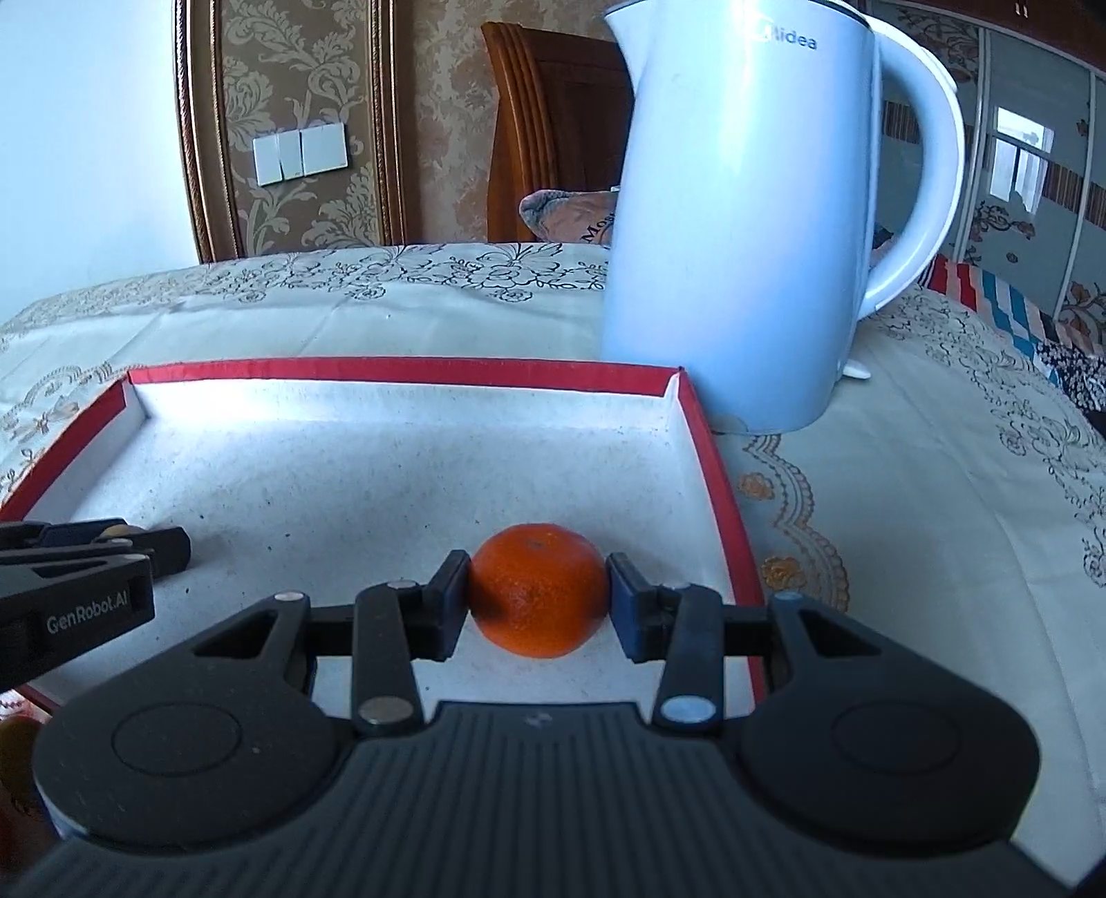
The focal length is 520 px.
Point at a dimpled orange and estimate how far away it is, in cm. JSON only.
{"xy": [538, 588], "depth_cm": 11.9}
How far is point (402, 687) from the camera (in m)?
0.062
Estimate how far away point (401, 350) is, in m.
0.313
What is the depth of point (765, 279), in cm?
21.7
